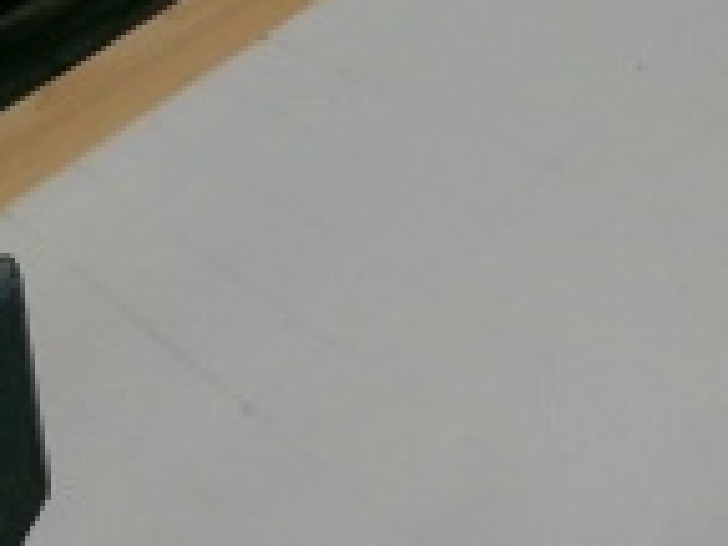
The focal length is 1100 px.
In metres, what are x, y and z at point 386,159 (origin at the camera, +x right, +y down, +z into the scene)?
(0.008, -0.035, 0.356)

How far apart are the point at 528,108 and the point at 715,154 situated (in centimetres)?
6.4

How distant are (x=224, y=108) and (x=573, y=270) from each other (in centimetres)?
16.0

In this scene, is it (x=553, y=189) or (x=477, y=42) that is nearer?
(x=553, y=189)

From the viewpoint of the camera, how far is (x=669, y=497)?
0.24 meters

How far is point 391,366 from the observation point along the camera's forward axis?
288mm

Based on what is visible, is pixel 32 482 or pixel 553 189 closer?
pixel 32 482

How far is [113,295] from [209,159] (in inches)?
2.60

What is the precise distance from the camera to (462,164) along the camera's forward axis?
13.56 inches

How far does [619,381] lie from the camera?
265mm

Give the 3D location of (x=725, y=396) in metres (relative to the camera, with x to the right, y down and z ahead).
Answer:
(0.085, 0.029, 0.254)

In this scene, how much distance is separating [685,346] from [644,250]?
0.04m

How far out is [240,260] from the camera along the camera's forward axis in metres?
0.34

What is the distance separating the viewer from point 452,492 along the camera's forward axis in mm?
254

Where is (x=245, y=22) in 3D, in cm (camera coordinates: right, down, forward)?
(-4.9, -10.3, 47.2)

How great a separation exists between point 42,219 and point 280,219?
90mm

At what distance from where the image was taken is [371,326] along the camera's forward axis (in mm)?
302

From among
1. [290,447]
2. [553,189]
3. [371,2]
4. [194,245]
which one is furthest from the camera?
[371,2]

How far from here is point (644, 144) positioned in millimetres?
330

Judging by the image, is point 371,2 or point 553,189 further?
point 371,2

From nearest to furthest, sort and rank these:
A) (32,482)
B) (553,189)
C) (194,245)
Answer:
(32,482) < (553,189) < (194,245)

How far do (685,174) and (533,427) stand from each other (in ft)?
0.32

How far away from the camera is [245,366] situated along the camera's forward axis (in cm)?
30.2
